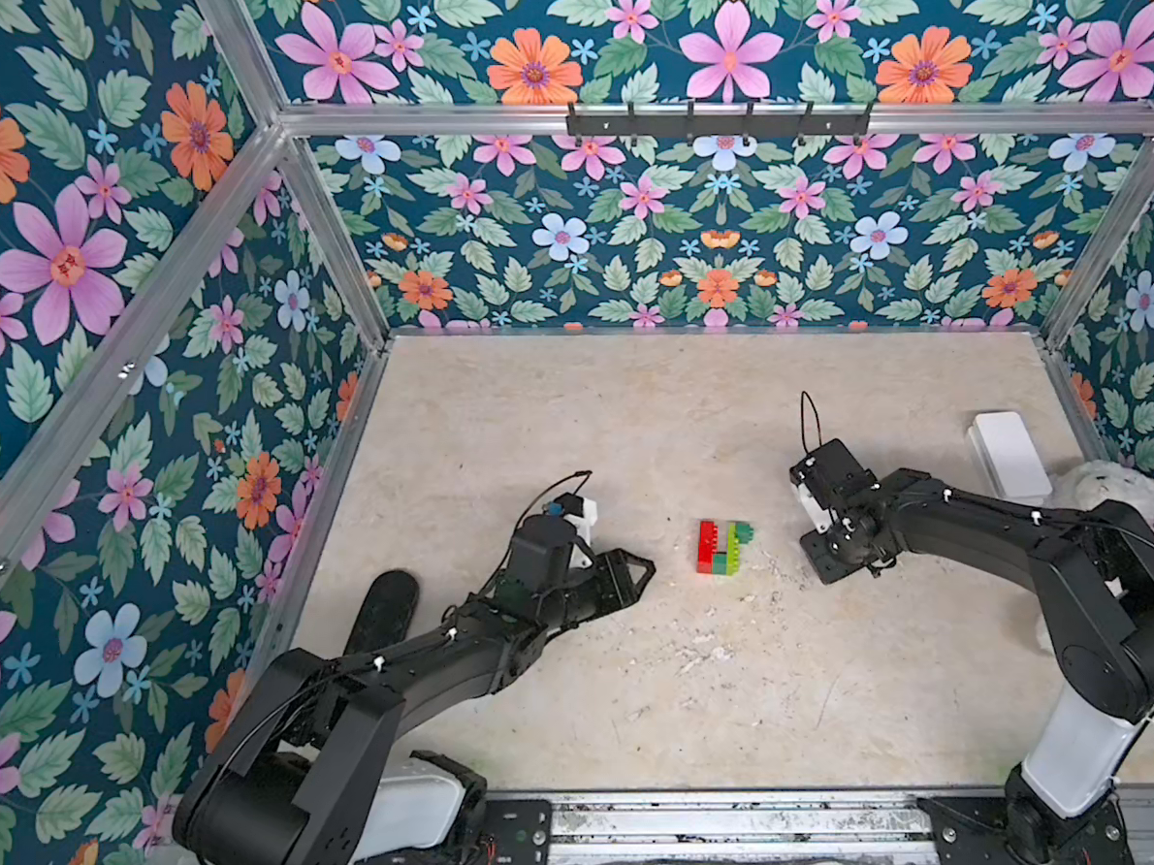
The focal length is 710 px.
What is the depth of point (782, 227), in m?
1.112
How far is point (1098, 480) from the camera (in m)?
0.913
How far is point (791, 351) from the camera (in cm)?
120.5
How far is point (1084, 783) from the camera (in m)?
0.599
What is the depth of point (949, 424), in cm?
110.1
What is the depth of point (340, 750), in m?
0.438
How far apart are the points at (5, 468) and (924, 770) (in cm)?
93.2
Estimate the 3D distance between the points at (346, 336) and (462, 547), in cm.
46.0
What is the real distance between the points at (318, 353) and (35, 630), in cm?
55.0
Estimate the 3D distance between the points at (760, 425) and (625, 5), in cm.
60.0
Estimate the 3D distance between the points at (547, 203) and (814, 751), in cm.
82.4
